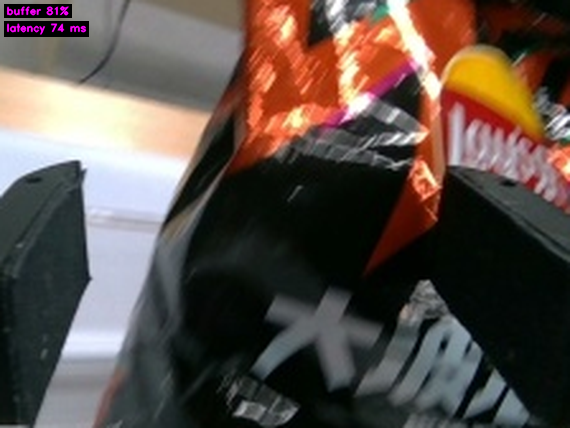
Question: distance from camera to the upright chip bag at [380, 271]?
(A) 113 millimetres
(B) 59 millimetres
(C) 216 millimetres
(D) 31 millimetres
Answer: A

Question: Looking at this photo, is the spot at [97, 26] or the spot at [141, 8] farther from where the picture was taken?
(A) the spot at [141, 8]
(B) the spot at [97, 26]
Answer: A

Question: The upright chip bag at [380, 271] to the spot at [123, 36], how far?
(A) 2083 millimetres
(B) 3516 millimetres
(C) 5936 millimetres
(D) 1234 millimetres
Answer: A

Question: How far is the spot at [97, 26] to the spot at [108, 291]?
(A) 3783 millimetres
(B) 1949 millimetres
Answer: B

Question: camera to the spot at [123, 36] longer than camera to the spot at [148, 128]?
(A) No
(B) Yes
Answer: B

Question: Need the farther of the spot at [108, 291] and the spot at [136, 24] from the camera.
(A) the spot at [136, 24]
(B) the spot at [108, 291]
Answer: A

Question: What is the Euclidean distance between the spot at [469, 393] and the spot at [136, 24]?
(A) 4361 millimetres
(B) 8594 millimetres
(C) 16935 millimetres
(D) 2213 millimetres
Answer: D

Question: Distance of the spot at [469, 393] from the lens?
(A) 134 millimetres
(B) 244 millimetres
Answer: A

